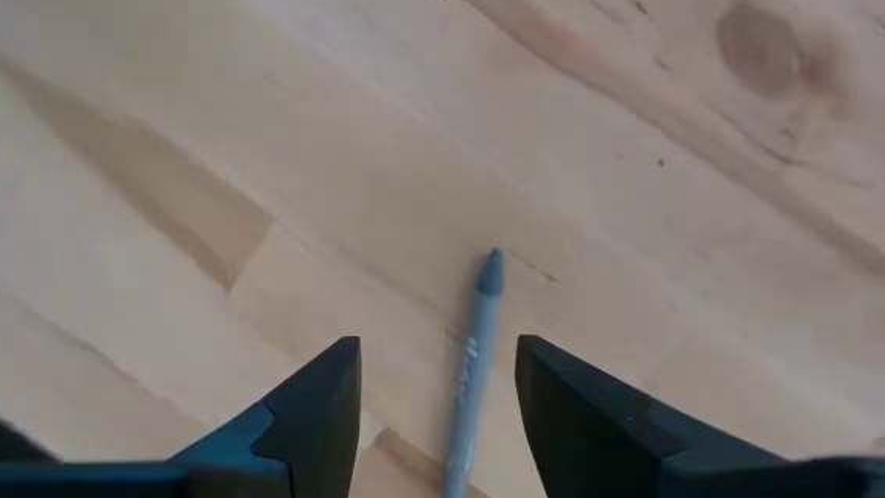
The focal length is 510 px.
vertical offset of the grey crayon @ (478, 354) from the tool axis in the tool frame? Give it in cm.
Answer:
2.7 cm down
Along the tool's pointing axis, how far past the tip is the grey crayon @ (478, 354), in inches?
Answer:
1.9 in
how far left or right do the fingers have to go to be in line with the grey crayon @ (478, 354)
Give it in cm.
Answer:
1.5 cm to the right
